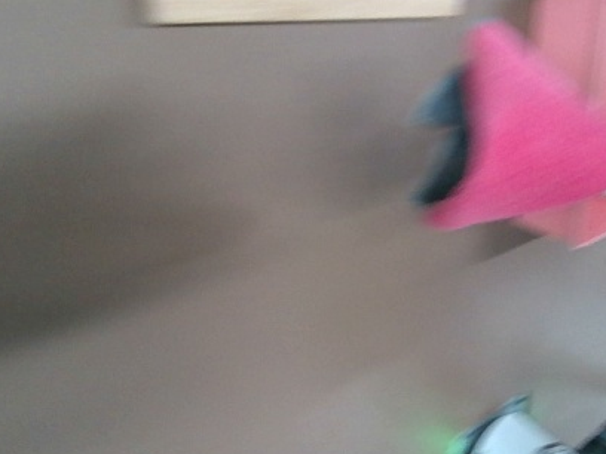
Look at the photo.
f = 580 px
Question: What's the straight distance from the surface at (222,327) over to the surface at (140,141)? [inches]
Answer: ~7.5 inches

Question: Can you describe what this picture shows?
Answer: A blurry view of a grey-brown surface with a bright pink and dark blue soft item at the right, a pale wooden edge at the top, and part of a white and dark object with a green glow at the bottom right.

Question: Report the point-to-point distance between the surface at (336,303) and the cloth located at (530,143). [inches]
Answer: ~13.4 inches

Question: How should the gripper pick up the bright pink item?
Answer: It looks soft, so pinch it gently and lift it slowly.

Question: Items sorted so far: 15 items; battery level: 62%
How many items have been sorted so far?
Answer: 15 items have been sorted so far.

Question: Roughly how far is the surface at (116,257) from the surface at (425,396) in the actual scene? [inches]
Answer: ~19.9 inches

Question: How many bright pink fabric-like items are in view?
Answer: Just one.

